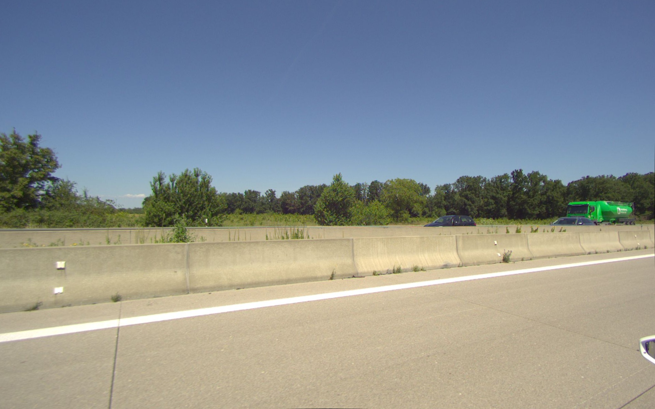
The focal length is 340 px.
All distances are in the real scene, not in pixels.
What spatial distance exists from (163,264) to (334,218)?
28.8m

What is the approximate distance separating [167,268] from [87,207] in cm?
2824

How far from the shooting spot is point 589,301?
18.7 ft

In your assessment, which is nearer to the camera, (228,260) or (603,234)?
(228,260)

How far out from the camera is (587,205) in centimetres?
4311

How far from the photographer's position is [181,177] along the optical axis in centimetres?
2808

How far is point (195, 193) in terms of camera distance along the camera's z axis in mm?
28501

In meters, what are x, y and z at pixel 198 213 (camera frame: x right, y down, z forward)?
(-11.55, 0.58, 29.41)

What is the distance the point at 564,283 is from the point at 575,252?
678 centimetres

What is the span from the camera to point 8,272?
4.72m

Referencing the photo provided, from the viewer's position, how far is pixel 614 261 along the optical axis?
33.8 ft

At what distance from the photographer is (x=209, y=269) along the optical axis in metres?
6.11

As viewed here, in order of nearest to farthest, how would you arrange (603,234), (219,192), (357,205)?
1. (603,234)
2. (219,192)
3. (357,205)

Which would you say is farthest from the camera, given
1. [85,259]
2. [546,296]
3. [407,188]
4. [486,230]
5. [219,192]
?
[407,188]

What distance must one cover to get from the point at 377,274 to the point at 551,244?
8.16 meters

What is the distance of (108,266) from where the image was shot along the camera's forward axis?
5348 mm

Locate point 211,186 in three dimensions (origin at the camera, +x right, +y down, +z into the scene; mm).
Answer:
(-10734, -1771, 30464)

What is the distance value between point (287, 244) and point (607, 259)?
10.6 m

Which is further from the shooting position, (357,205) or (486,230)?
(357,205)

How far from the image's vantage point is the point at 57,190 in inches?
1054

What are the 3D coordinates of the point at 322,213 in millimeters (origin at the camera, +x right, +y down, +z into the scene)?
(-770, 686, 36297)

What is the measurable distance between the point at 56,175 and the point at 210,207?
1256 centimetres

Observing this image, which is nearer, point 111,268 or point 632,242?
point 111,268
